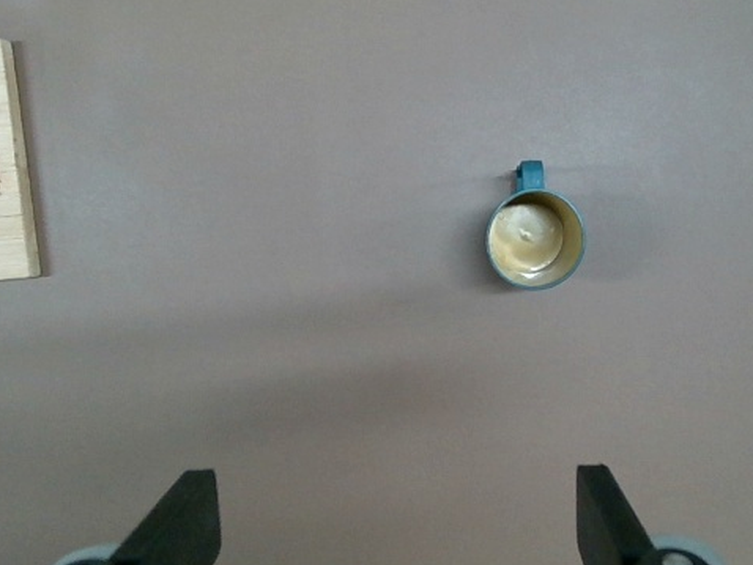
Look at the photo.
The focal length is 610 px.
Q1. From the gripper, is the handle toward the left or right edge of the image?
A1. Right.

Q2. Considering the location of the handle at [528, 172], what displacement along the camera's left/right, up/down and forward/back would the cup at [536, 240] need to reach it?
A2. Left by 0.6in, then up by 2.3in, then back by 2.0in.

